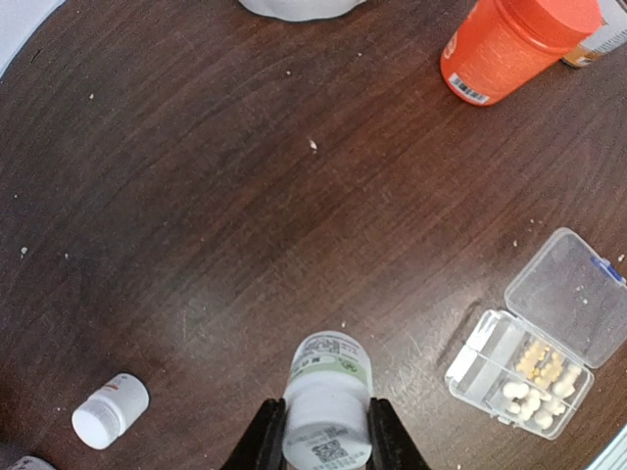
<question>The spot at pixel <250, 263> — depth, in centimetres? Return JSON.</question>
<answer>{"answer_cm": 20.1}</answer>
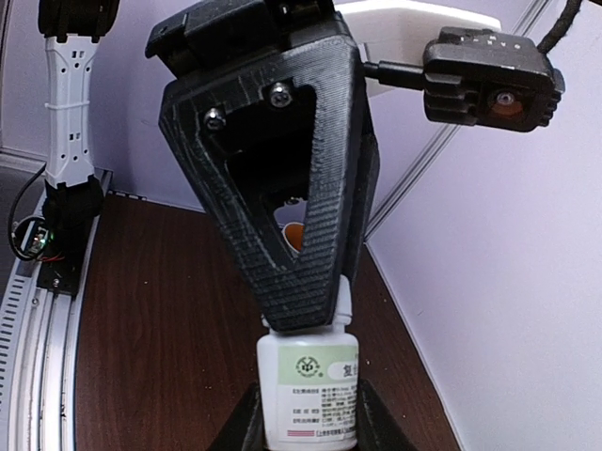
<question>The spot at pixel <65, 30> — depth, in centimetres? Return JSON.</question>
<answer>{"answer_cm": 24.2}</answer>
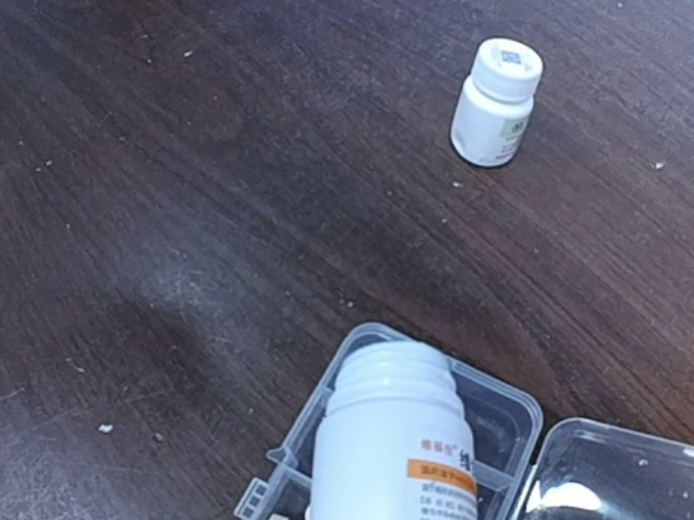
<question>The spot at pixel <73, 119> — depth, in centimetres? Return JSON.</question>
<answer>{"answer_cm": 22.7}</answer>
